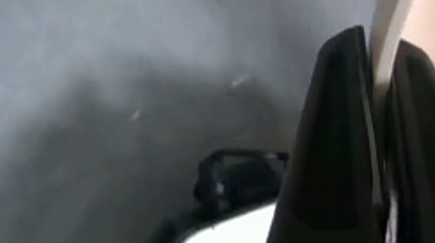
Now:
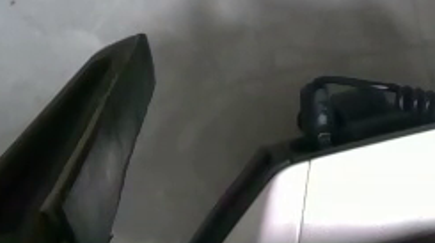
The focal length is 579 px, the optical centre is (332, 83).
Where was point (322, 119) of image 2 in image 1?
[220, 189]
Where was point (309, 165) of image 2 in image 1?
[210, 232]
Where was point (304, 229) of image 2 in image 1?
out of view
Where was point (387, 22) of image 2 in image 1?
[265, 98]
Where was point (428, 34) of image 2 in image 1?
[302, 107]
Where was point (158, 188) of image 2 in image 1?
out of view
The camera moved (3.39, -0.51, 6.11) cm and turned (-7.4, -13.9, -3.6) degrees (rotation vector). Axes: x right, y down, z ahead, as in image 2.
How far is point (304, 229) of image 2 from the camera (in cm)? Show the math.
In image 1: out of view, so can't triangulate
Depth by eye ~ 45.3 cm
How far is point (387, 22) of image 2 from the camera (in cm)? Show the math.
In image 1: (265, 98)
Lens distortion: small
Corrected for the turn = (265, 98) rotated by (7.4, 13.9, 3.6) degrees = (408, 23)
Shift in x = 408 - 387 = 21 px
Pixels from centre = 408 - 332 = 76 px
Depth = (focal length * move right - pixels from centre * move ahead) / shift = (579 * 3.39 - 76 * 6.11) / 21 = (1962.81 - 464.36) / 21 = 1498.45 / 21 = 71.4 cm
